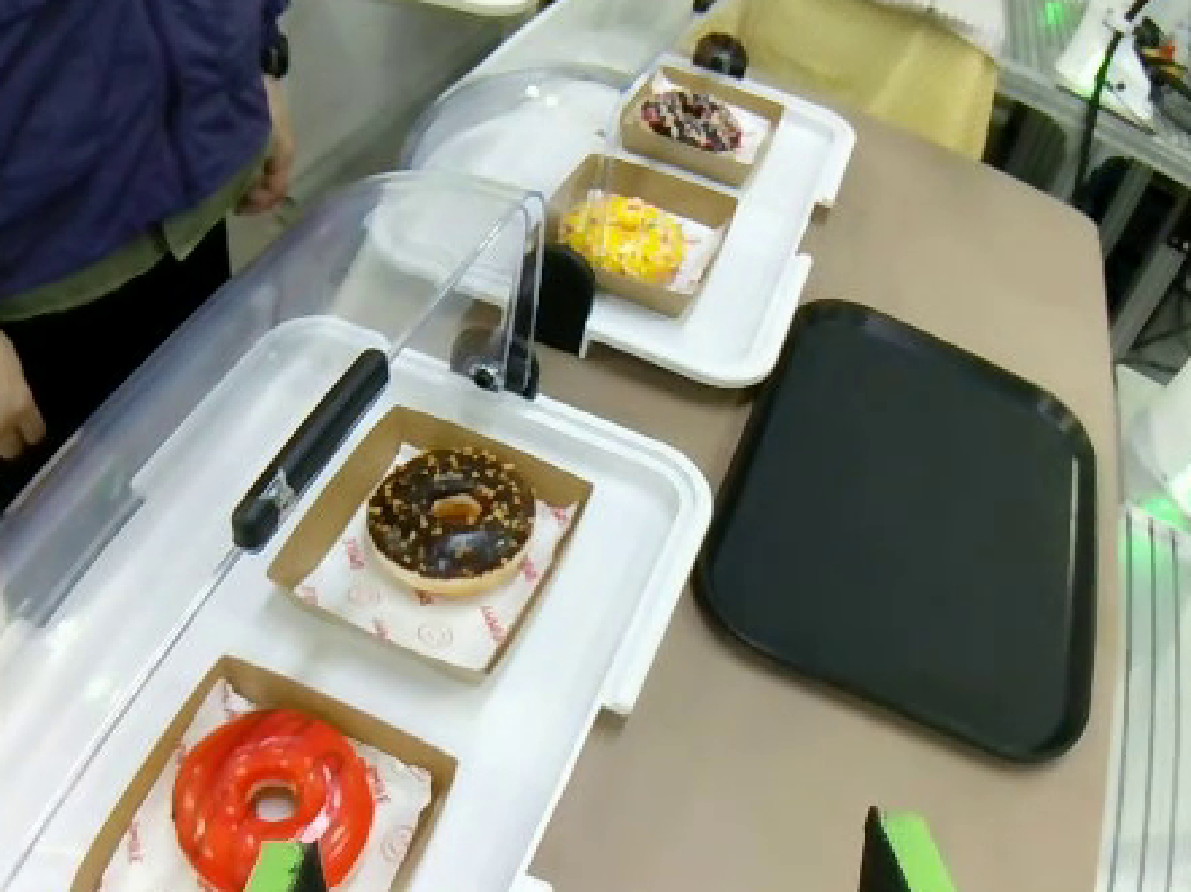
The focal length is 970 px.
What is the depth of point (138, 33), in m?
0.48
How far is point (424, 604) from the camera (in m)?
0.52
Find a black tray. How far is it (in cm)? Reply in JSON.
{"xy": [901, 548], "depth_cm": 59.6}
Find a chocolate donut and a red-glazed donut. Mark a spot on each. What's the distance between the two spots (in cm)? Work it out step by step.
Chocolate donut: at (451, 513), depth ≈ 53.6 cm
Red-glazed donut: at (265, 750), depth ≈ 43.1 cm
Gap across the image ≈ 14.0 cm
Depth gap = 53.6 - 43.1 = 10.5 cm
Total distance = √(gap across the image² + depth gap²) = √(14.0² + 10.5²) = 17.5 cm
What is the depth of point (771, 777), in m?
0.50
